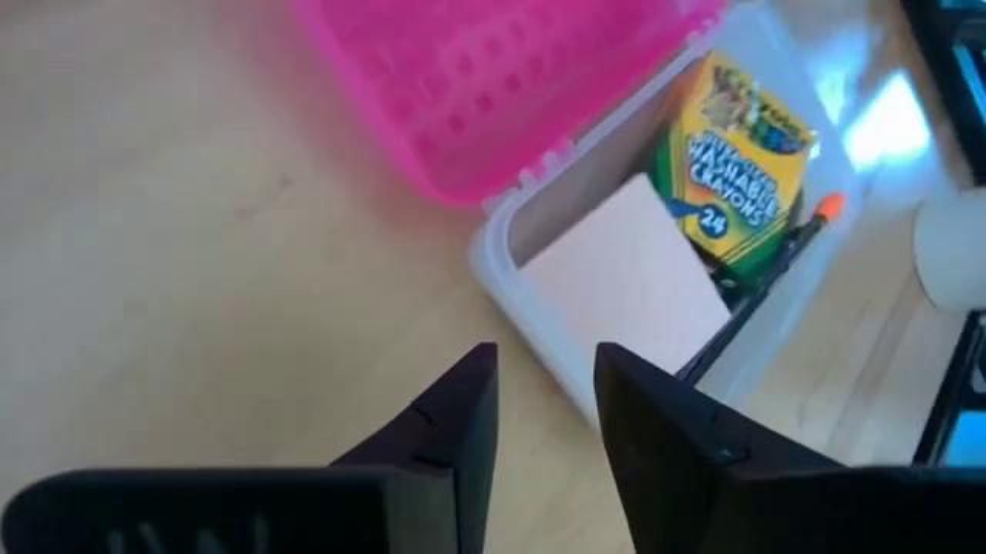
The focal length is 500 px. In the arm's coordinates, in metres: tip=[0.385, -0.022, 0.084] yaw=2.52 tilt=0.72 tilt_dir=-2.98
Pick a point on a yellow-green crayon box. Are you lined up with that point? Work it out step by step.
Yellow-green crayon box: at (732, 162)
Spot straight below the gripper: (402, 362)
Offset right in the picture ≈ 0.139 m
Offset up in the picture ≈ 0.089 m
Picture right, in the arm's axes = (cos(yaw), sin(yaw)) = (cos(2.52), sin(2.52)) = (-0.813, 0.582)
Picture up, in the arm's axes = (-sin(yaw), cos(yaw)) = (-0.582, -0.813)
Move = offset right × picture right + offset up × picture up = 0.139 × (-0.813, 0.582) + 0.089 × (-0.582, -0.813) = (-0.165, 0.009) m
Target = tip + move = (0.385, -0.022) + (-0.165, 0.009) = (0.220, -0.013) m
Length of the move = √((-0.165)² + 0.009²) = 0.165 m
Lined up (within 0.02 m)? 0.165 ≥ 0.02, so no
